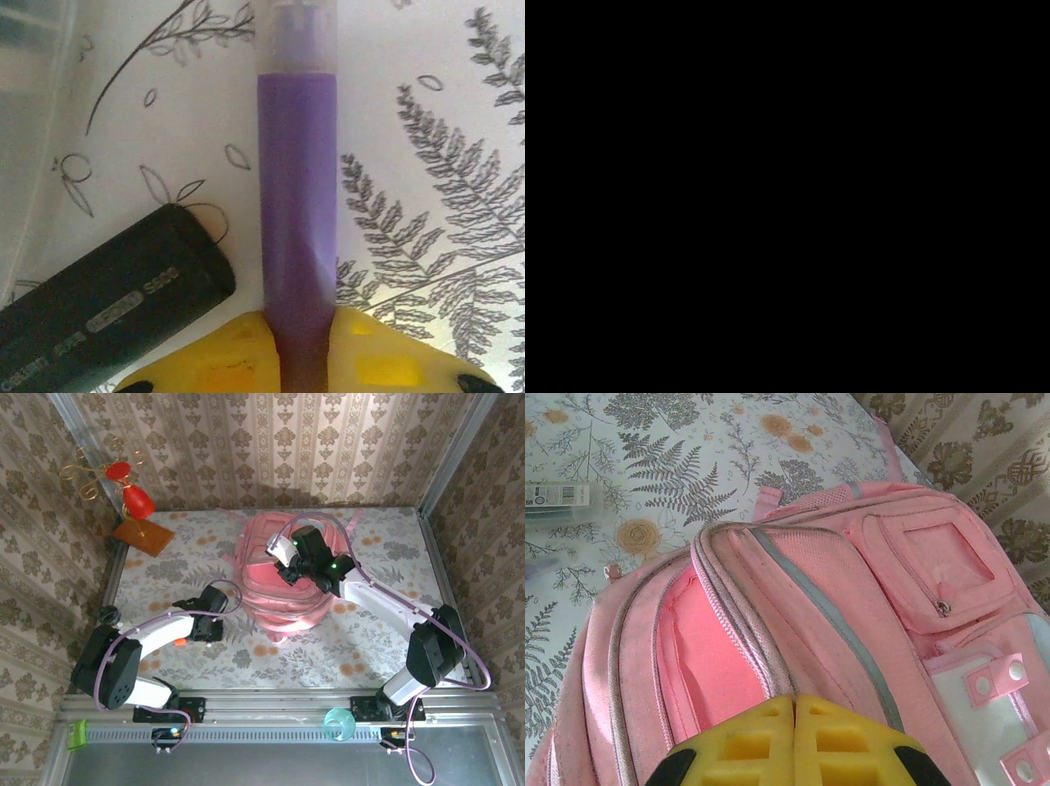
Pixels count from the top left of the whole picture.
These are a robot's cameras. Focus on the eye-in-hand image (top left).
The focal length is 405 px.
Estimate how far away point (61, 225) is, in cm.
9.2
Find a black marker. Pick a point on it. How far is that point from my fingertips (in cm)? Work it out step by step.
Where the fingertips would meet: pixel (306, 332), depth ≈ 9.4 cm
Black marker: pixel (88, 333), depth ≈ 8.3 cm
Forward = object depth - fingertip depth = 8.3 - 9.4 = -1.1 cm
Right of the fingertips ≈ -4.5 cm
Down from the fingertips ≈ -0.4 cm
Straight-line distance = √(forward² + right² + down²) = √((-1.1)² + (-4.5)² + (-0.4)²) = 4.6 cm
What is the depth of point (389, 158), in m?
0.085
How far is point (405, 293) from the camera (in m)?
0.092
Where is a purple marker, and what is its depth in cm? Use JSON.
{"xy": [297, 194], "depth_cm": 7.9}
